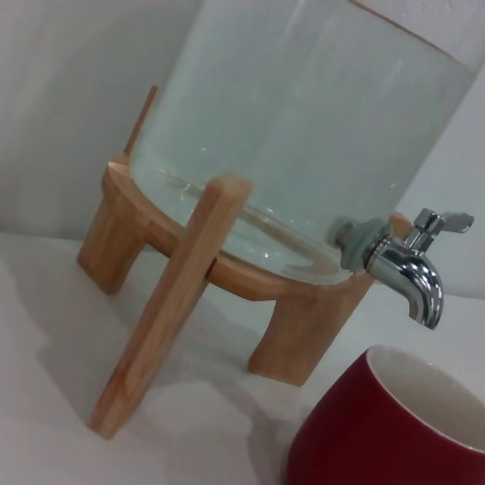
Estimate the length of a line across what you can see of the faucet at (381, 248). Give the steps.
Physical size ~ 5.2 cm
Edges: (330, 231), (434, 266)
Size in the image = sqrt((434 - 330)**2 + (266 - 231)**2) = 110 px
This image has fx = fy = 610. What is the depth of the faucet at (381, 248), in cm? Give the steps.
Distance from the camera = focal length * physical size / size in the image = 610 * 5.2 / 110 = 28.8 cm
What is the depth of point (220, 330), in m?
0.434
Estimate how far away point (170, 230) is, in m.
0.280
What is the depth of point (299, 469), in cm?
29.9
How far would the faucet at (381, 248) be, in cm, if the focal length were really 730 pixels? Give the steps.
Distance from the camera = focal length * physical size / size in the image = 730 * 5.2 / 110 = 34.5 cm
